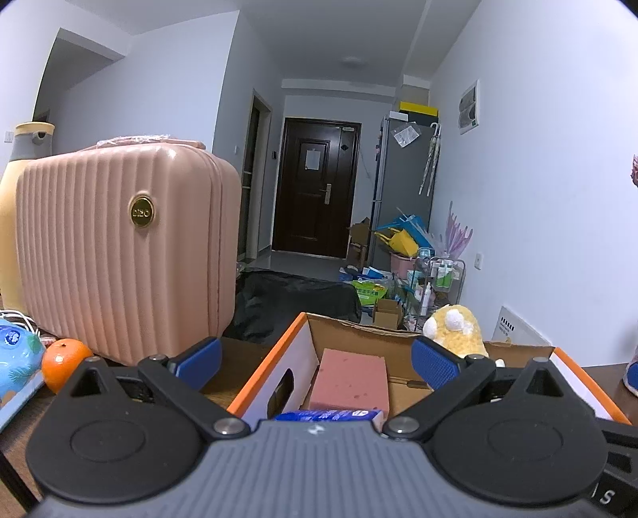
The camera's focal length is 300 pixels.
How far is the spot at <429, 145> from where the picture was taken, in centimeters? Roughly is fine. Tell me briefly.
The spot at <429, 145> appears at a camera distance of 253 cm.
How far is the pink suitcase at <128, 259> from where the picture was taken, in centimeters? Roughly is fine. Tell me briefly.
The pink suitcase at <128, 259> appears at a camera distance of 23 cm.
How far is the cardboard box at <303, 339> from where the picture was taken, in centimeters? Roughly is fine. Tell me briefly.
The cardboard box at <303, 339> appears at a camera distance of 30 cm.
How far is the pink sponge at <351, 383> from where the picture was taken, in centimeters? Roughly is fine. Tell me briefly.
The pink sponge at <351, 383> appears at a camera distance of 27 cm.
